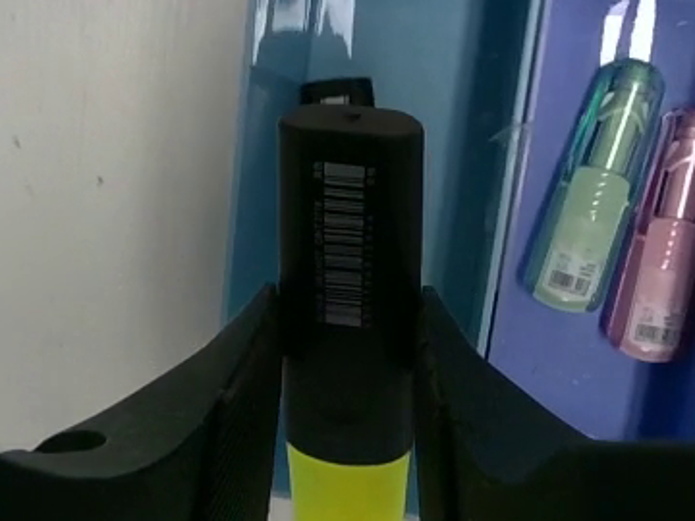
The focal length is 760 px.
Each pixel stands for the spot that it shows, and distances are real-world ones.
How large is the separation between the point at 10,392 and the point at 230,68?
0.159m

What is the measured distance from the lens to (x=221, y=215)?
0.280 meters

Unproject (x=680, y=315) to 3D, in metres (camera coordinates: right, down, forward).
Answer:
(0.110, 0.018, 0.246)

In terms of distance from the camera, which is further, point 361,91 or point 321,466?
point 361,91

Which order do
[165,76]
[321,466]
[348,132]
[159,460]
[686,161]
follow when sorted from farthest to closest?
[165,76] → [686,161] → [321,466] → [348,132] → [159,460]

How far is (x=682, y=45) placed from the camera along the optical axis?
23.9 centimetres

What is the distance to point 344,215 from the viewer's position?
0.410 feet

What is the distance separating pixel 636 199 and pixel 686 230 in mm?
19

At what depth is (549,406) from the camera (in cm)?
27.4

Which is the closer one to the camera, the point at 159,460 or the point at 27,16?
the point at 159,460

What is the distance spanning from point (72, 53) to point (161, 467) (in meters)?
0.244

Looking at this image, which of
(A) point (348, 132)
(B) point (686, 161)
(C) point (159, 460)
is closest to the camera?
(C) point (159, 460)

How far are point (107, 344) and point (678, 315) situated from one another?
0.210 m

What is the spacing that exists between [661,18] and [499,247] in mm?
108

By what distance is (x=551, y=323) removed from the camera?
0.266m

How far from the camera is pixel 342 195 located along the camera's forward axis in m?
0.123

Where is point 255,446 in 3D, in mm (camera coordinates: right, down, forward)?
(-12, 25, 103)

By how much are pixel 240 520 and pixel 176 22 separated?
0.213 m

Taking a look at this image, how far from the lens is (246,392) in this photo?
97 mm

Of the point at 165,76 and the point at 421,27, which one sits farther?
the point at 165,76

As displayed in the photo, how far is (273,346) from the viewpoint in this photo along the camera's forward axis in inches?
4.74

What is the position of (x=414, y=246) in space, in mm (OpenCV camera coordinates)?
(12, -3, 131)

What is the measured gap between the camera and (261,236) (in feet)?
0.753
